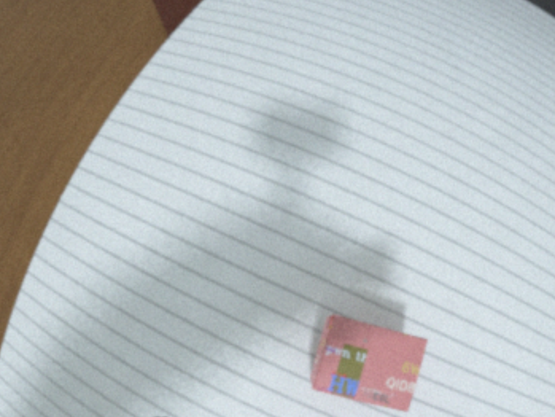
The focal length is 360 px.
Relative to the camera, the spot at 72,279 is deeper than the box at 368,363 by 3.7 inches.
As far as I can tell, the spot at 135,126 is 13.2 inches from the camera.
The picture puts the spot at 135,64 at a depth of 60.7 inches.
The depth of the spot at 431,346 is 9.9 inches.
